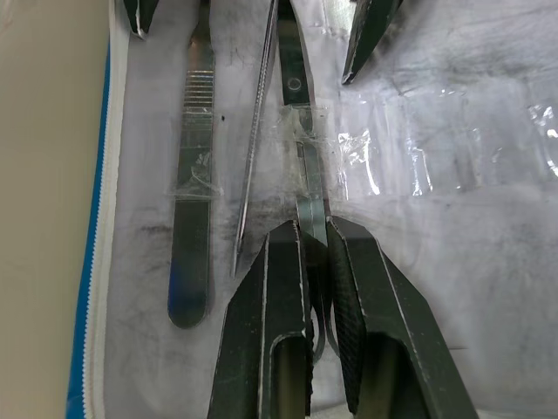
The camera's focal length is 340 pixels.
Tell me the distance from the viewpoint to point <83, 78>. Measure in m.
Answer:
About 0.122 m.
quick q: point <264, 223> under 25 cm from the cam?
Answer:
Yep
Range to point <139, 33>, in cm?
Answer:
The camera is 11.8 cm from point <139, 33>.
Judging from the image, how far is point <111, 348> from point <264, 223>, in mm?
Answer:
Roughly 57 mm in a straight line.
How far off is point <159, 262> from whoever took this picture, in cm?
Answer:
Close to 10.3 cm.
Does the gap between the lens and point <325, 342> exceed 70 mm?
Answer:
Yep
